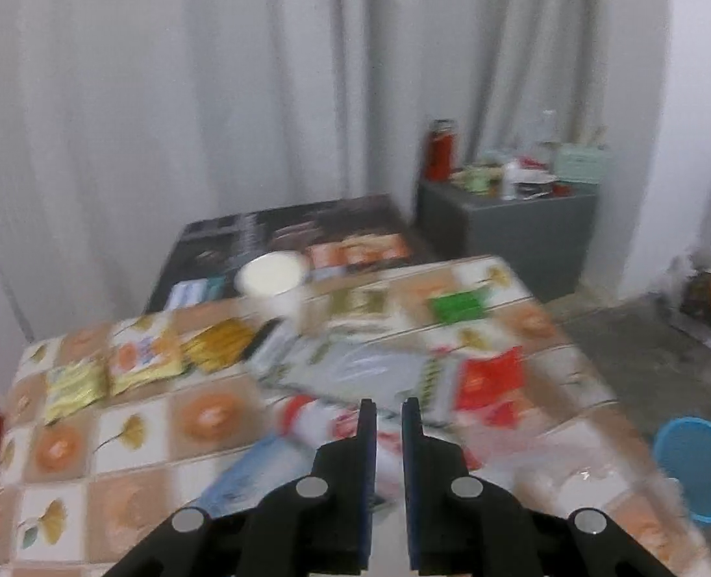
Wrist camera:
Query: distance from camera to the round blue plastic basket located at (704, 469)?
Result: 0.547 meters.
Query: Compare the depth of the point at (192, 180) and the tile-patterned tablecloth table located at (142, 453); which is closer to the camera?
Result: The tile-patterned tablecloth table located at (142, 453).
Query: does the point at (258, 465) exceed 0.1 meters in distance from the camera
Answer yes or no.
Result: Yes.
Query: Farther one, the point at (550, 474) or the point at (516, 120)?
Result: The point at (516, 120).
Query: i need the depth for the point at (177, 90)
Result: 0.873 meters.
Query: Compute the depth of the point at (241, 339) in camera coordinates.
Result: 0.462 meters.
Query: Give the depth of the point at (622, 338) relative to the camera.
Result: 1.110 meters.
